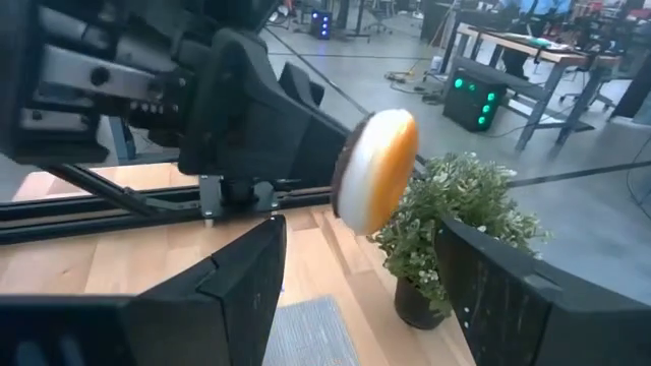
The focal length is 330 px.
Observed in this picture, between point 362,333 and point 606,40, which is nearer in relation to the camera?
point 362,333

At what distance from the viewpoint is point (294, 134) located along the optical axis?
0.453 feet

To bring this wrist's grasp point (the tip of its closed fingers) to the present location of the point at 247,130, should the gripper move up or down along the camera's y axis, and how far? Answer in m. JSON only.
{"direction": "up", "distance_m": 0.041}

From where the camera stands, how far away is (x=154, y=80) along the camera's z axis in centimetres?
12.4

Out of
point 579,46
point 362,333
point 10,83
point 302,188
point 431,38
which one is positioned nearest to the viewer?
point 10,83

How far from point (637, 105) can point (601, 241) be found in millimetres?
2851

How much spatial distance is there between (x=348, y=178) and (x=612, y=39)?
3.858 metres

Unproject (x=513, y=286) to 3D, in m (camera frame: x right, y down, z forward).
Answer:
(0.037, 0.020, 0.064)

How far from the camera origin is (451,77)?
3.422 m

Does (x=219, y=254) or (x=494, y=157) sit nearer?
(x=219, y=254)

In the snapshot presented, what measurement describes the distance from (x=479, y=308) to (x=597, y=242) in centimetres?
262.1

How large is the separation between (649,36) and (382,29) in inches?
136.12

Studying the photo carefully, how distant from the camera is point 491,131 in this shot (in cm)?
336.3

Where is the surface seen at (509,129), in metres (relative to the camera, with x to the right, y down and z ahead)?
(1.958, -0.574, 3.460)

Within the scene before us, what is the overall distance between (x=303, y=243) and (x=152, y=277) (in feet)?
0.707

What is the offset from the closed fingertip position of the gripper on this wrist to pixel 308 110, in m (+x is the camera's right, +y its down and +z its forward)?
(-0.017, -0.050, 0.030)

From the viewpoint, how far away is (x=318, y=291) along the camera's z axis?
1.463 feet

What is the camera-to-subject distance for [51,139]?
0.356 feet

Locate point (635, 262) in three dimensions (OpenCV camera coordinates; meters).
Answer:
(1.838, 0.469, 1.923)

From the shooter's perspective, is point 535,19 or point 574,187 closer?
point 574,187

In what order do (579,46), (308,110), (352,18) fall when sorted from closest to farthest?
(308,110)
(579,46)
(352,18)

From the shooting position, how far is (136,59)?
11.9 centimetres

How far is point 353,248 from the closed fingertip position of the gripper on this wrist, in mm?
424

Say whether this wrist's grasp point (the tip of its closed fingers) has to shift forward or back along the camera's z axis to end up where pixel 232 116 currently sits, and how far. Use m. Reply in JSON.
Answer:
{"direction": "forward", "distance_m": 0.031}

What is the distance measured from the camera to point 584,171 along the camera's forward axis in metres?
2.884

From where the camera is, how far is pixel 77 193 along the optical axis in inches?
20.55

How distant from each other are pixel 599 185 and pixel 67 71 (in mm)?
3507
